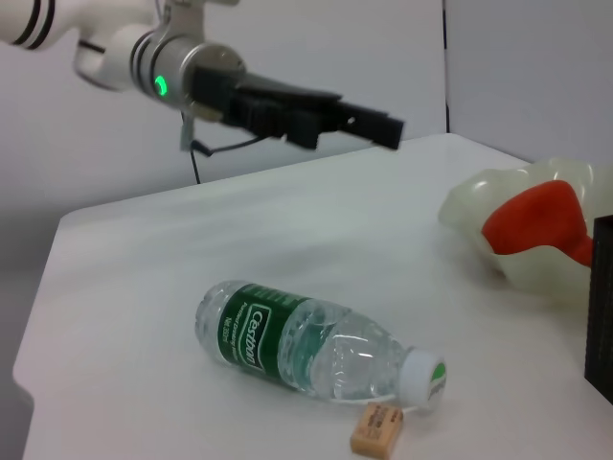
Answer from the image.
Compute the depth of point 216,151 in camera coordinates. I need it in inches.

34.2 inches

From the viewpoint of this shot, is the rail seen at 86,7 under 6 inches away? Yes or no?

This photo doesn't show any rail.

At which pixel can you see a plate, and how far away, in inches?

546,267, 16.8 inches

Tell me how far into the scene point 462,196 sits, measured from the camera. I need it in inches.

21.8 inches

